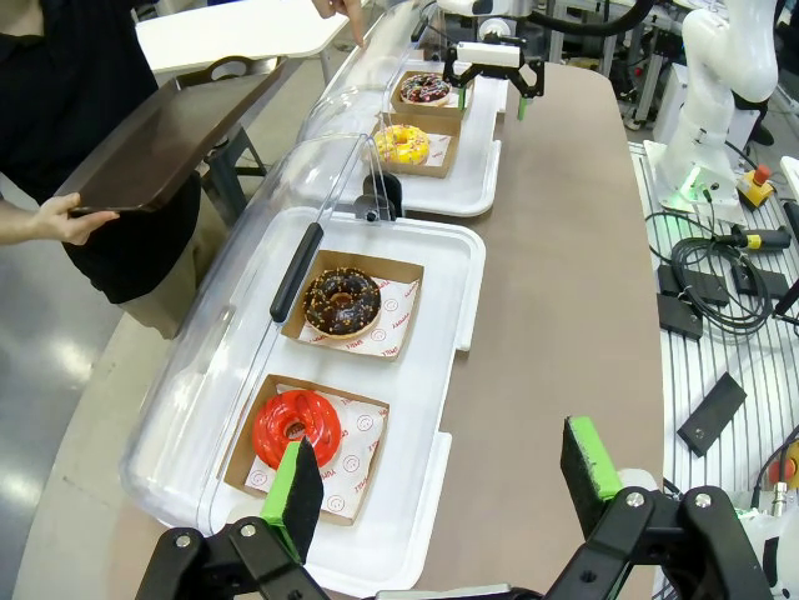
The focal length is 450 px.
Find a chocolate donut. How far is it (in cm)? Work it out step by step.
Location: (342, 299)
Opposite edges: (303, 303), (380, 303)
Apparent size = 380 - 303 = 77 px
Real size ≈ 9.1 cm
Distance from the camera = focal length · real size / apparent size = 450 · 9.1 / 77 = 53.2 cm
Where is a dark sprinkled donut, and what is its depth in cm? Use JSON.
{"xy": [426, 88], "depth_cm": 76.7}
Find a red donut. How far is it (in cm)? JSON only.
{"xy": [297, 413], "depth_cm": 45.2}
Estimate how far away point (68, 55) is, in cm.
41.2
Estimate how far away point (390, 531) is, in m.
0.406
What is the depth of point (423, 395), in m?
0.484
